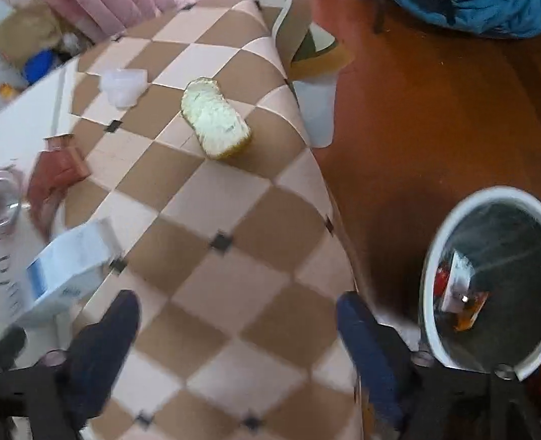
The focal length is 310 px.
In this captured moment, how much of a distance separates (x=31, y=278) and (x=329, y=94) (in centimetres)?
50.9

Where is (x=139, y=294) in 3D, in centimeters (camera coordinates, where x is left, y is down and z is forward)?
(9.2, 5.3, 20.3)

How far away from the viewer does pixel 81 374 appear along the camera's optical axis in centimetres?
6.5

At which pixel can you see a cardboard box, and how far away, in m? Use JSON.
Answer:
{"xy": [23, 27], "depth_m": 0.607}

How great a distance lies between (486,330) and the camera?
40.8 centimetres

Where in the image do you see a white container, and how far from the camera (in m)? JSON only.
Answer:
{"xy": [316, 107], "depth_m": 0.516}

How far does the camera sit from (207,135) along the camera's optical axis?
7.90 inches

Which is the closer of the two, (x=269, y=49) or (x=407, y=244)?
(x=269, y=49)

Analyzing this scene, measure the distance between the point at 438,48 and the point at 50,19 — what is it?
1125 millimetres

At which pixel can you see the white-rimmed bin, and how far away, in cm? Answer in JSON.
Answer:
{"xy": [493, 284], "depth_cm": 45.8}

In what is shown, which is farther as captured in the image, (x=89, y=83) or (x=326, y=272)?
(x=89, y=83)

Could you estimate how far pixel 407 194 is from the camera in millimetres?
607

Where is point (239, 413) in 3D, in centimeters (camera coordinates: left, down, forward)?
(1.7, 12.6, 17.5)

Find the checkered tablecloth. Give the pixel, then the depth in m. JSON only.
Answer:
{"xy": [230, 274], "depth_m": 0.195}

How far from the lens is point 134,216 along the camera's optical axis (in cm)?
21.6

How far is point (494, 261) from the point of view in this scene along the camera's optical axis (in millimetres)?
455

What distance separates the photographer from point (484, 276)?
0.49 meters

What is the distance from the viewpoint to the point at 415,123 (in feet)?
2.07

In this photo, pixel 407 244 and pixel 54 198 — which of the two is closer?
pixel 54 198

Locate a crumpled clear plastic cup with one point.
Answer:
(124, 85)

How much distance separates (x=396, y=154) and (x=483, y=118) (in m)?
0.27

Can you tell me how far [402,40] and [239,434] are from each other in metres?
0.88
